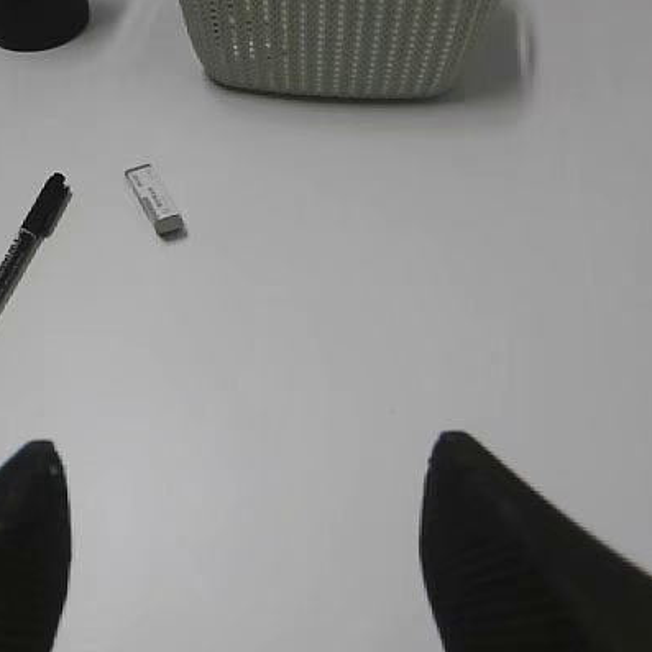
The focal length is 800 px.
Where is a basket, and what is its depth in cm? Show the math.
Position in the image: (344, 35)
Edges: (189, 34), (483, 34)
Size in pixels = 483 − 189 = 294 px
Actual size ≈ 17.9 cm
Distance = focal length × actual size ÷ size in pixels = 800 × 17.9 ÷ 294 = 48.7 cm
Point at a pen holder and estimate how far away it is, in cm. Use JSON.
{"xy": [30, 10], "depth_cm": 55.1}
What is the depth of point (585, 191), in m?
0.472
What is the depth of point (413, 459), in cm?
37.2
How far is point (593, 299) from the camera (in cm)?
42.4
